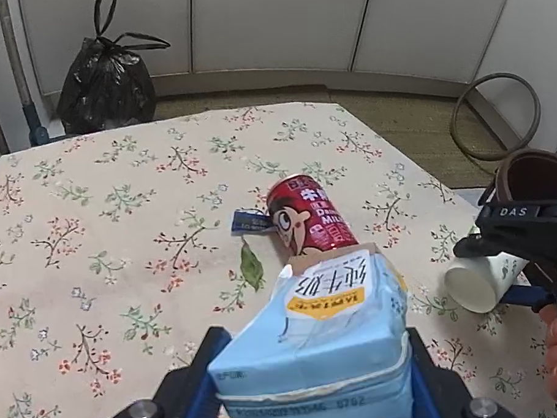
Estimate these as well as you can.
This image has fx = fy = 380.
In comparison with the tied black trash bag at (107,90), is the white paper cup at (475,284) positioned left or right in the photo?
right

Horizontal position check: is the tied black trash bag at (107,90) right or left of the red can at (308,223) in the image?
left

Compared to the light blue milk carton at (318,370), does the white paper cup at (475,284) lie to the left or the right in this wrist-camera image?
right

If the robot picked up the tied black trash bag at (107,90) and set it down at the light blue milk carton at (318,370), would the object move farther from the camera or closer to the camera?
closer

Is the red can at (308,223) slimmer than 3 inches?
Yes

If the tied black trash bag at (107,90) were pushed to the red can at (308,223), would it move closer to the viewer or farther from the viewer?
closer

